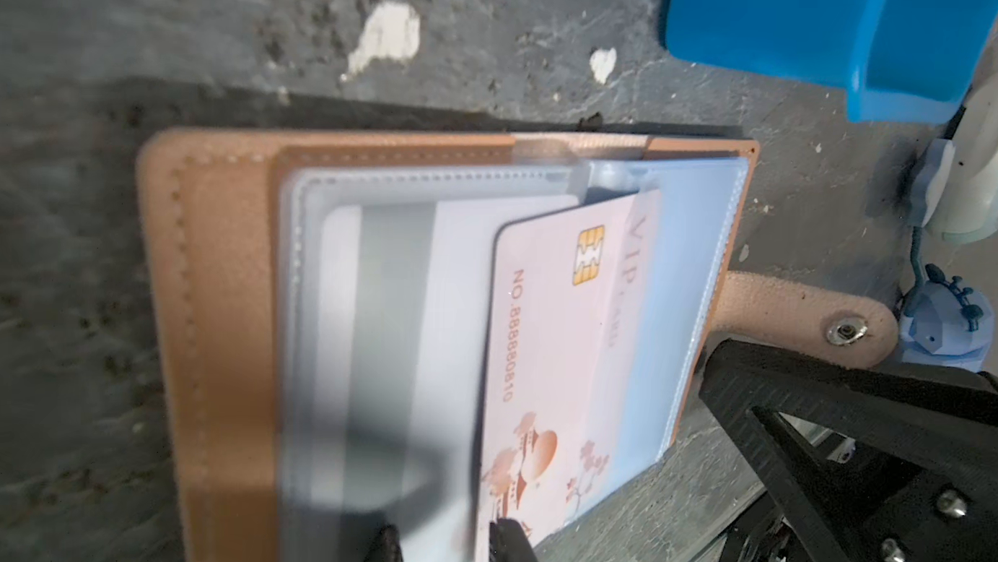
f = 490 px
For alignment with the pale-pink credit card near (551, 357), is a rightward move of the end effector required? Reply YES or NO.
YES
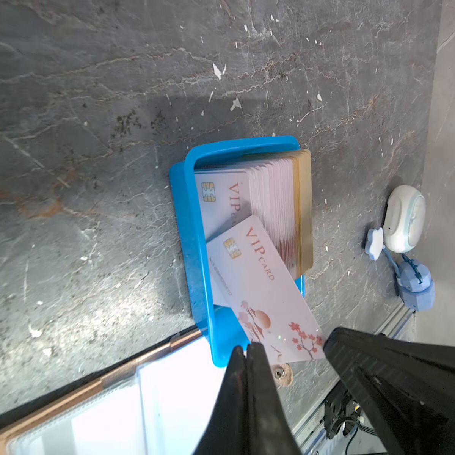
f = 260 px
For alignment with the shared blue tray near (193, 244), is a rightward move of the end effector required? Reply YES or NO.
NO
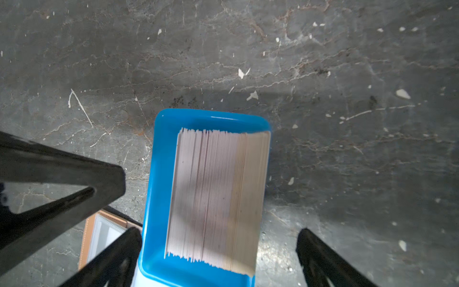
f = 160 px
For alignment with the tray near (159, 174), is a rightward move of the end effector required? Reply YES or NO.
NO
